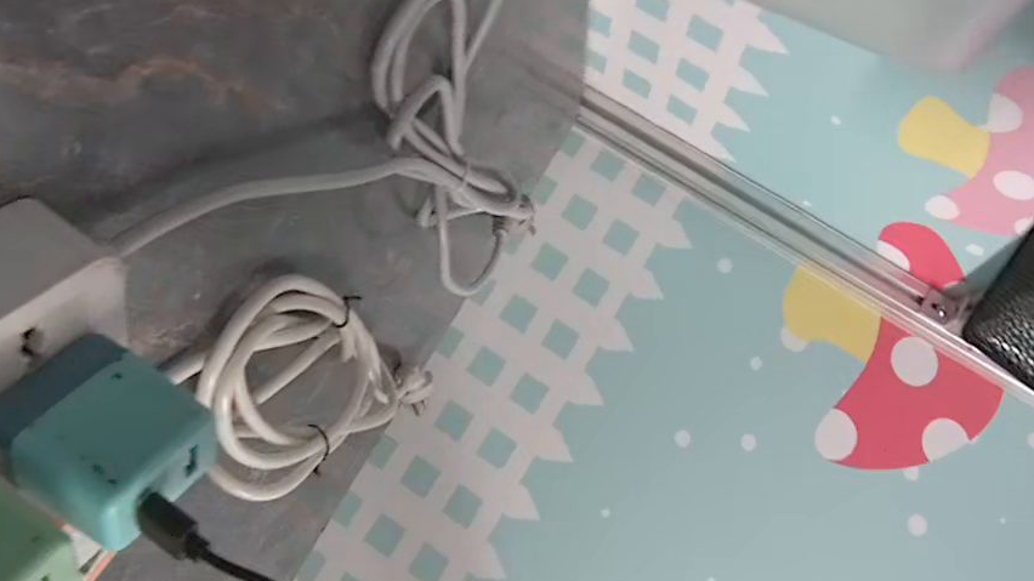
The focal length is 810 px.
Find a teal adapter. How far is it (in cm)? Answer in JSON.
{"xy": [98, 434], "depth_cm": 21.7}
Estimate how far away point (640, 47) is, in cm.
75.7
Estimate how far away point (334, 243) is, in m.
0.438
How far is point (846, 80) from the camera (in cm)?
64.2
